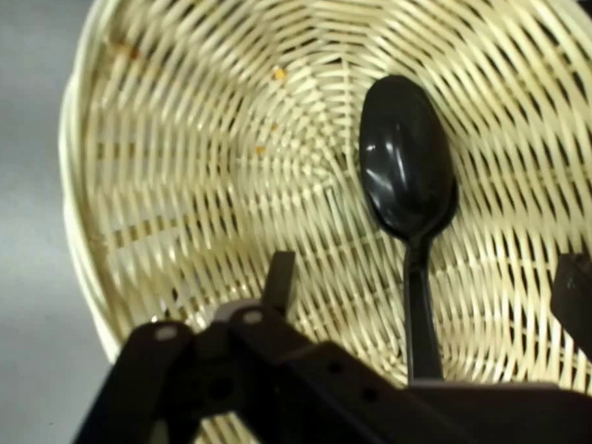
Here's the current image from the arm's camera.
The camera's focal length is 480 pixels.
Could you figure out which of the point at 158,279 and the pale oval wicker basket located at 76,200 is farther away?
the point at 158,279
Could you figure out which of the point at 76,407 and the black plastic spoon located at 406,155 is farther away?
the point at 76,407
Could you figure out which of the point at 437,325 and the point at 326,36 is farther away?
the point at 437,325
